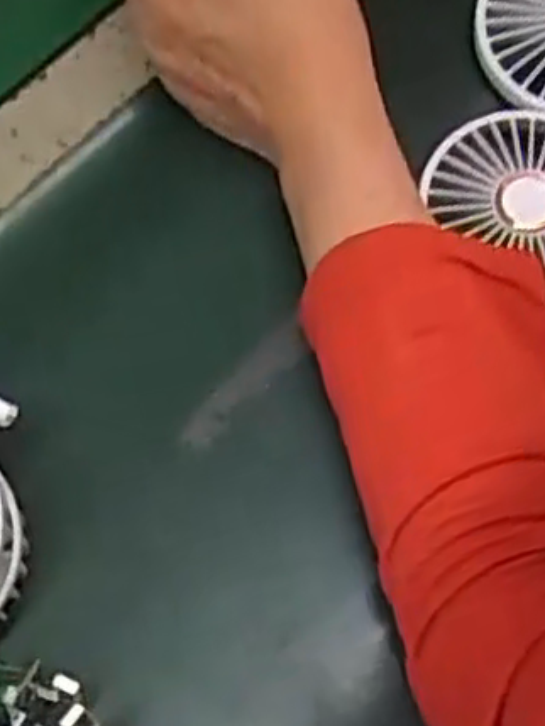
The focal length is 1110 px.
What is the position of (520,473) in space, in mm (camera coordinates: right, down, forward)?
(81, 36, 361)

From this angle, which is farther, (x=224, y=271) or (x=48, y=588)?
(x=224, y=271)

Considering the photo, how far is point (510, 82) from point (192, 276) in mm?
156

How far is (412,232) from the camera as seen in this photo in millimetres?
407

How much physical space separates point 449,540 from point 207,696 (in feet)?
0.418

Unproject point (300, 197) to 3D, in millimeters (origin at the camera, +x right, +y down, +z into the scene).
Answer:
(12, -66, 469)

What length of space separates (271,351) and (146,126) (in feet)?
0.351

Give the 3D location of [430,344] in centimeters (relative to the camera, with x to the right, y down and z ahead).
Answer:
(5.5, -0.6, 39.1)

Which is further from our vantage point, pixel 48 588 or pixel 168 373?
pixel 168 373

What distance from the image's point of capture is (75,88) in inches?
19.52

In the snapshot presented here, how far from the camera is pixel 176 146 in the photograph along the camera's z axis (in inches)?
18.96

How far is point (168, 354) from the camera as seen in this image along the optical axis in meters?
0.481

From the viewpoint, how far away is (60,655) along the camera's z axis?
0.419 metres

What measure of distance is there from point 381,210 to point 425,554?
16.6cm

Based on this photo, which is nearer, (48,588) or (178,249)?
(48,588)

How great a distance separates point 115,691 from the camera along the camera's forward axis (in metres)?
0.416

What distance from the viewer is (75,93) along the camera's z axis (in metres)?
0.495

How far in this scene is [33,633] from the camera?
16.61 inches

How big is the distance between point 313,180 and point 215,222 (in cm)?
4.8

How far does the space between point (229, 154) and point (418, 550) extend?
20.7 centimetres

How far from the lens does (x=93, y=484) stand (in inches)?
17.86
